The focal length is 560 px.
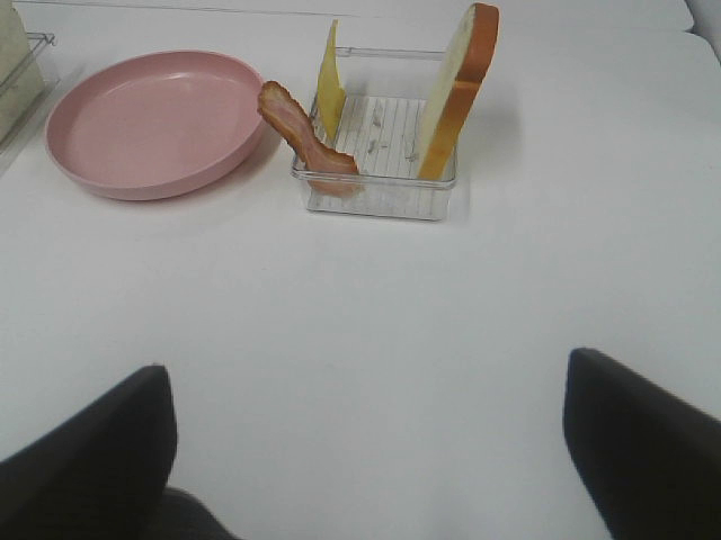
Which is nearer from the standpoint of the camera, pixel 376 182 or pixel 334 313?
pixel 334 313

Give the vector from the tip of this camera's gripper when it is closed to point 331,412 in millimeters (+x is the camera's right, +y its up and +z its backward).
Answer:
(-19, -74, -245)

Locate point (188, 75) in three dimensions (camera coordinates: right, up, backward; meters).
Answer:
(-0.182, 0.184, -0.601)

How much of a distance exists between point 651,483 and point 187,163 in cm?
48.9

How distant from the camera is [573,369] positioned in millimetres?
115

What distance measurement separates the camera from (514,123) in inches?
21.72

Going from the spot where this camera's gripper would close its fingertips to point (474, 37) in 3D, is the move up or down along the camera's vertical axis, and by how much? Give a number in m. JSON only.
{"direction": "up", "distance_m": 0.181}

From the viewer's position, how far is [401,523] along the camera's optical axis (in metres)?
0.322

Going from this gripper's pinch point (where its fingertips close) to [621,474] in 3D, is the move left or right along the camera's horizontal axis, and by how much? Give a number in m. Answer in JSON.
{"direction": "right", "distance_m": 0.045}

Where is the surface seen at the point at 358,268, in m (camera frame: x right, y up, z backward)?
(-0.001, -0.015, -0.442)

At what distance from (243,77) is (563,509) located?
47.3 cm

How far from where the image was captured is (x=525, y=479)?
0.335m

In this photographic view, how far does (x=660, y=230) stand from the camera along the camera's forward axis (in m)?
0.459

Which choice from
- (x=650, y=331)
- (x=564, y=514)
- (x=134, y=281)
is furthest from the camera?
(x=134, y=281)

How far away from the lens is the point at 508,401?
1.205 ft

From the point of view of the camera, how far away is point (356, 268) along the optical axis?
1.449 feet

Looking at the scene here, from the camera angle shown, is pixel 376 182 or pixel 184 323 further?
pixel 376 182

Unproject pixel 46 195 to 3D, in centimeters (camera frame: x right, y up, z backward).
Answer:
(-27.7, 4.8, -50.3)

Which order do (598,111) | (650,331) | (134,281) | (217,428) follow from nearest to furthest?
(217,428), (650,331), (134,281), (598,111)

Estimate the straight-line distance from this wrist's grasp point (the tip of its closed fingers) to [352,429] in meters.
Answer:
0.252

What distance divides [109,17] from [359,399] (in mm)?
592

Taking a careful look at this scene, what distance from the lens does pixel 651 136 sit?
0.533m

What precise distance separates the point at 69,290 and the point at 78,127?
0.630 ft

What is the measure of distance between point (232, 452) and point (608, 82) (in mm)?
509

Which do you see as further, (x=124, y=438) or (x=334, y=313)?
(x=334, y=313)

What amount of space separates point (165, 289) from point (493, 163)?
30.4 centimetres

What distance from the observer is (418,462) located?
1.127ft
